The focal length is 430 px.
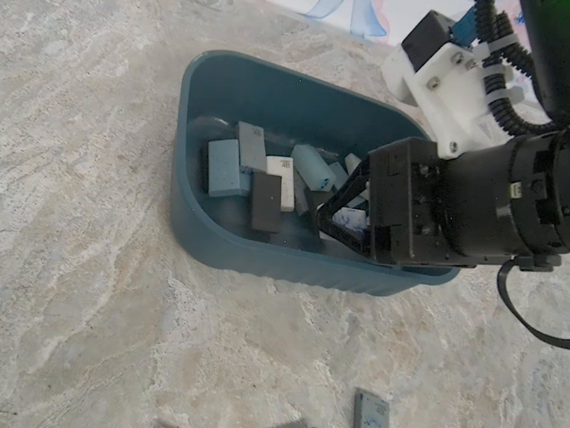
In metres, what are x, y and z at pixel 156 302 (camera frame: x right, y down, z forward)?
(-0.091, 0.058, 0.286)

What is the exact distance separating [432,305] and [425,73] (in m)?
0.22

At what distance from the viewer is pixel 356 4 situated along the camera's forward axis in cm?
57.4

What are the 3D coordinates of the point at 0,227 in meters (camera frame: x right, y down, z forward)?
(-0.186, 0.008, 0.255)

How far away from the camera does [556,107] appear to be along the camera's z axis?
198 mm

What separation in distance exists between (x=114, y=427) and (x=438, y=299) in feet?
1.02

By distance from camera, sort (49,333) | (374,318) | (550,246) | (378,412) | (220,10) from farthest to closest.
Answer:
(220,10) > (374,318) > (378,412) > (49,333) > (550,246)

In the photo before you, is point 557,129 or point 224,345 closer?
point 557,129

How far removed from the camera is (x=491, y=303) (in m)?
0.46

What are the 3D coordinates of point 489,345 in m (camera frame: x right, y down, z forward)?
(0.189, 0.117, 0.432)

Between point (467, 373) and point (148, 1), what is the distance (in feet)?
1.46

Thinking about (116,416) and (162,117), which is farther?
(162,117)

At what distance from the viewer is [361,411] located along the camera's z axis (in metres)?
0.32

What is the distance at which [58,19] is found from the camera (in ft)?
1.15

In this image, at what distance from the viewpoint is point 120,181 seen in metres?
0.31

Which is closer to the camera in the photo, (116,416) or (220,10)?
(116,416)

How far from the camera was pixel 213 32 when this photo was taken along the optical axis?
0.44 meters

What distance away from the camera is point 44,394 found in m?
0.23

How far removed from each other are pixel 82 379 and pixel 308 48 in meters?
0.41

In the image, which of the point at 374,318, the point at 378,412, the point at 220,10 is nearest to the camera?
the point at 378,412

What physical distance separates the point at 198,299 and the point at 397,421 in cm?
18.1

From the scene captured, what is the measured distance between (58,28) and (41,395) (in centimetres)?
28.0

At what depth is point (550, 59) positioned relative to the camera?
0.632 feet
